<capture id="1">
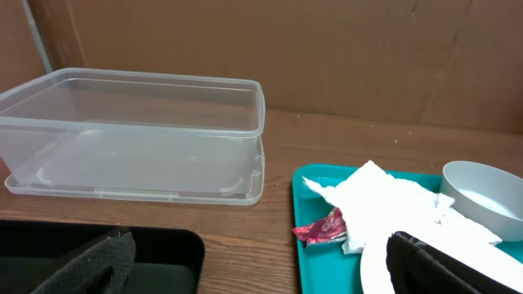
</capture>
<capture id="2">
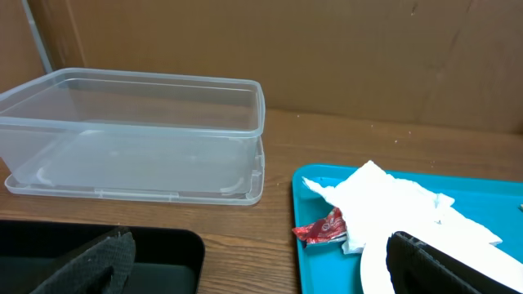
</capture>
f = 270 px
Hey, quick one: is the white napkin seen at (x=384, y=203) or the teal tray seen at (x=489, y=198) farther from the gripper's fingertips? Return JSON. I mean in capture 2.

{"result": "teal tray"}

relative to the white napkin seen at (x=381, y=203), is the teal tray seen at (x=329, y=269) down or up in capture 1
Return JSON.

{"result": "down"}

